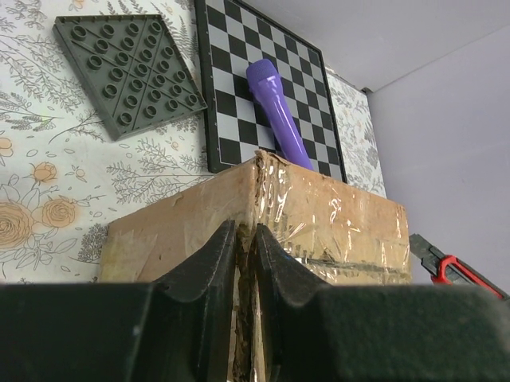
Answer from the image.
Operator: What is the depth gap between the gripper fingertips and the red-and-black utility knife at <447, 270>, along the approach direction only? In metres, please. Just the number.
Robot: 0.031
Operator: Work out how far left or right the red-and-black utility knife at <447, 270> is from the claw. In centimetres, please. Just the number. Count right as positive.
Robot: +16.1
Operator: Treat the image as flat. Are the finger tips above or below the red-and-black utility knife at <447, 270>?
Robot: above
